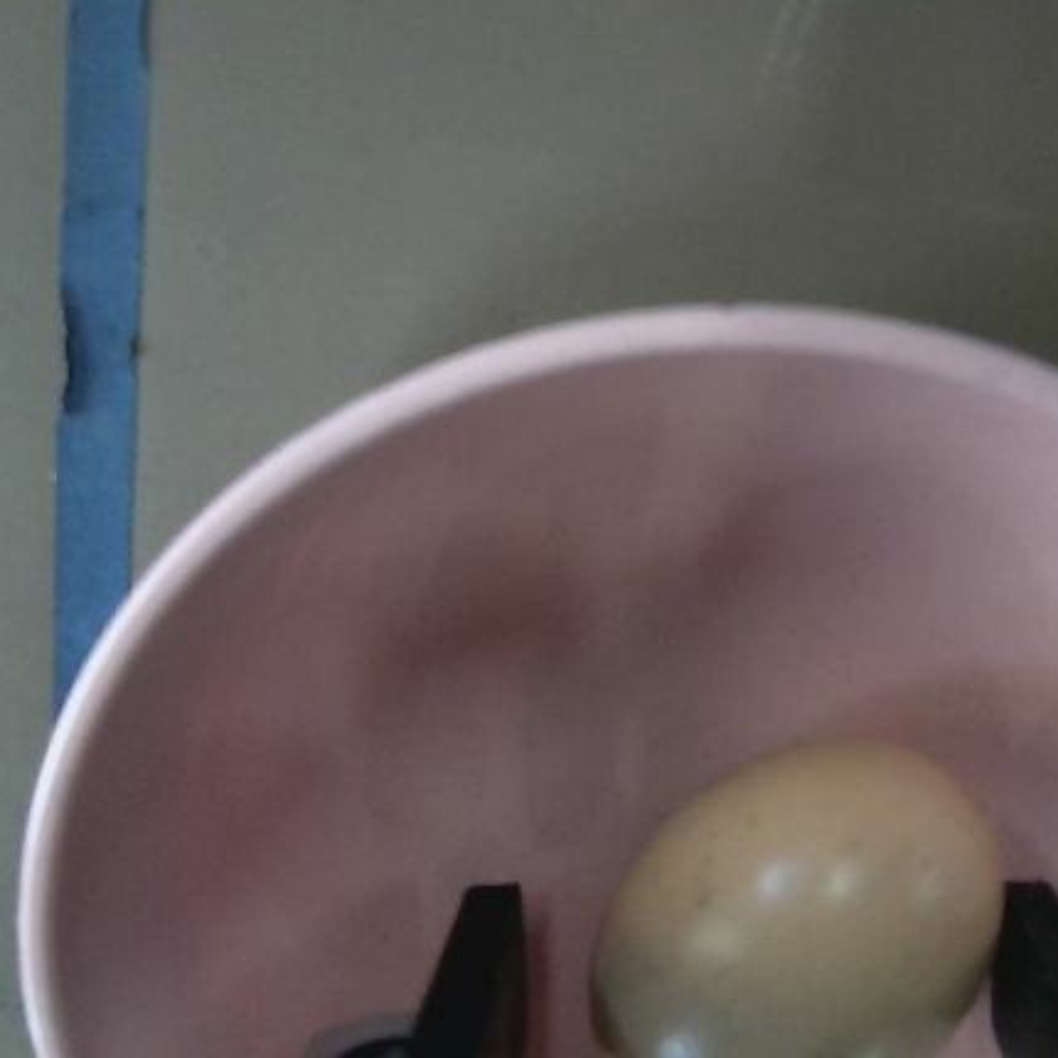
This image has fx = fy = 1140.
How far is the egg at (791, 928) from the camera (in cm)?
13.6
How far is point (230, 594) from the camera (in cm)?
10.6
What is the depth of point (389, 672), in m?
0.140
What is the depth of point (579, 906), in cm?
15.7
